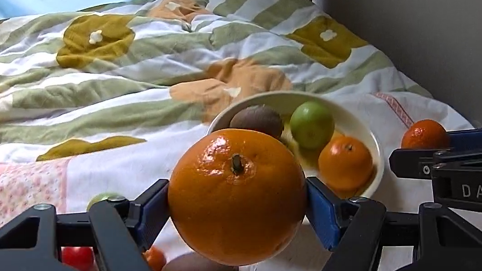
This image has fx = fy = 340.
Between the green apple at (312,122) and the large glossy orange at (237,191), the lens is nearest to the large glossy orange.
The large glossy orange at (237,191) is approximately 54 millimeters in width.
Straight-line distance, the cherry tomato at (80,257) to the large glossy orange at (237,191): 234 millimeters.
